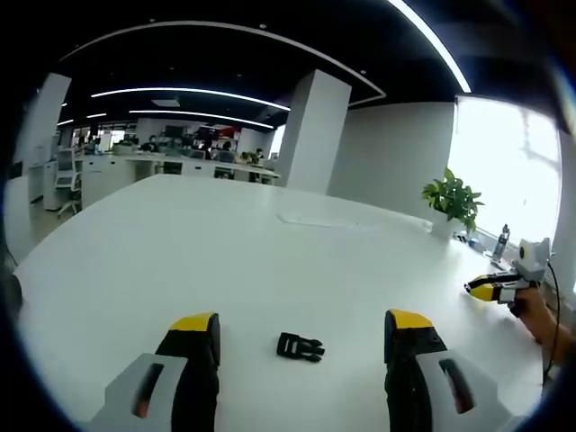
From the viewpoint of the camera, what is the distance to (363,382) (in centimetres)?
8.9

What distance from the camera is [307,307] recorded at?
0.162m

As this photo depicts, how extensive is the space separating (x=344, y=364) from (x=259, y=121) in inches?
240.30

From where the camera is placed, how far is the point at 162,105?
3.619m

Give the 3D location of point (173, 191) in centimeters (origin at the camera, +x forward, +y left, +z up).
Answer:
(45.6, 35.3, 10.3)

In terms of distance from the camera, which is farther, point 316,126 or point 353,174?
point 353,174

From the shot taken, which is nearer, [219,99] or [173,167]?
[173,167]

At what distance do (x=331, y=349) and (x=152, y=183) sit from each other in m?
0.711

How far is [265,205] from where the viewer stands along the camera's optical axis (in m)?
0.499

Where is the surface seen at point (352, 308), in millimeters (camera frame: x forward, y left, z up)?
(172, -55, -80)

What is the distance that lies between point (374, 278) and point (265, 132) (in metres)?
6.255

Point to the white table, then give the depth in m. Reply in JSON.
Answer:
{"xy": [225, 252], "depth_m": 0.223}

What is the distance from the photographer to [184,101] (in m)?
3.863

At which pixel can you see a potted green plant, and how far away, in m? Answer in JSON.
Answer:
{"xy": [453, 200], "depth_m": 0.717}

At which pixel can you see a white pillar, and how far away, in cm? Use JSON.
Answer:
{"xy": [310, 130], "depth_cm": 249.8}

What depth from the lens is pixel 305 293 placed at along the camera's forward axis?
7.19 inches

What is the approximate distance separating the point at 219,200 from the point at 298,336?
1.366 ft

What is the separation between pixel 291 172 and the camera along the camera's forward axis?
2603 millimetres

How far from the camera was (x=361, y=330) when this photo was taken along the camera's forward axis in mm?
142

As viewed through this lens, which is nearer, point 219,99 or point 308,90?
point 308,90
